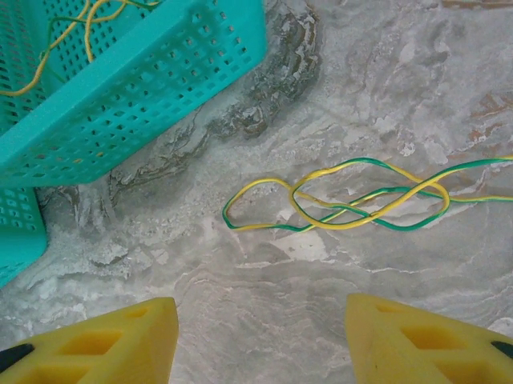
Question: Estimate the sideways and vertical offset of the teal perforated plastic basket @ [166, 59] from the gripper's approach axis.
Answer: 50 mm to the left and 65 mm up

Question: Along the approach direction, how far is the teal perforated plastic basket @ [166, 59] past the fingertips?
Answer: roughly 113 mm

